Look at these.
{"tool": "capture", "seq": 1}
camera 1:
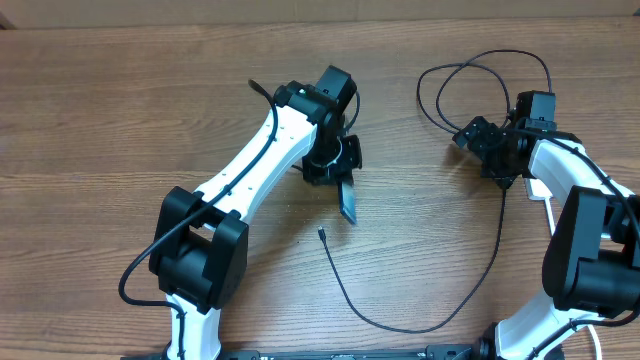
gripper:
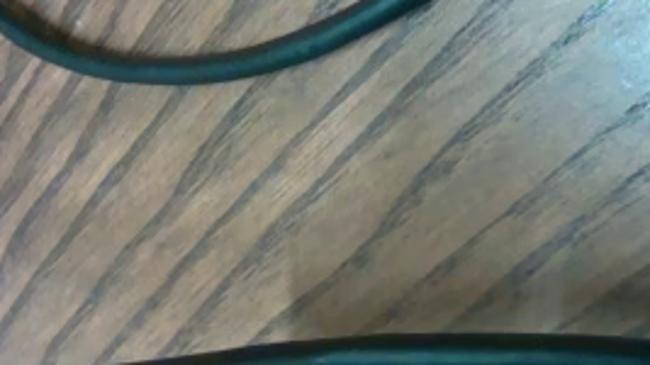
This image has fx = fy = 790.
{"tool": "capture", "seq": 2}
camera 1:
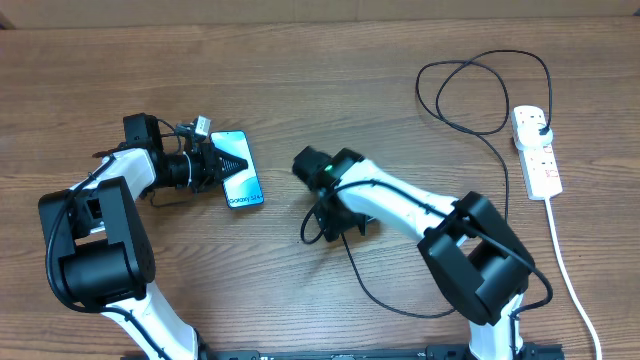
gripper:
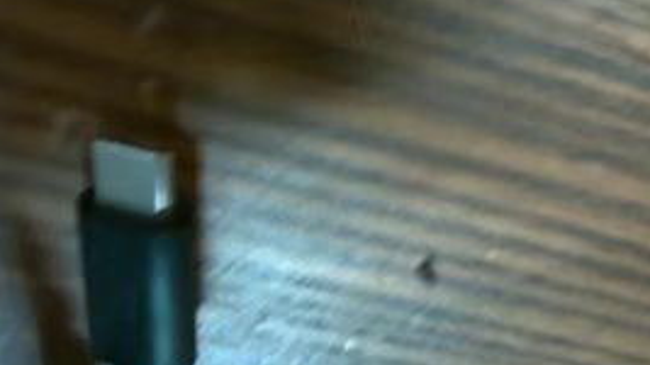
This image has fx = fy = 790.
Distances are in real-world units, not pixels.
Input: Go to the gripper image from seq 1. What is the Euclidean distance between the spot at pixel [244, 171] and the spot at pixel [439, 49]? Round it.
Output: ~4 cm
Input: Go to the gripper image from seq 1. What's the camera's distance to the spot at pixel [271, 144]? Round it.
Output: Its depth is about 12 cm.
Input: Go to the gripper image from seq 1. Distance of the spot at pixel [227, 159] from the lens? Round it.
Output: About 13 cm from the camera.
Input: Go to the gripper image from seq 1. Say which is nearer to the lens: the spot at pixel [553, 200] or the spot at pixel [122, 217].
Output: The spot at pixel [553, 200] sits closer.
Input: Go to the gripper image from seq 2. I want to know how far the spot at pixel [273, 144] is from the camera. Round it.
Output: I'd say 9 cm.
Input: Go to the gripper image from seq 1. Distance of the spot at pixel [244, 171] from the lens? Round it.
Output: 13 cm, roughly.
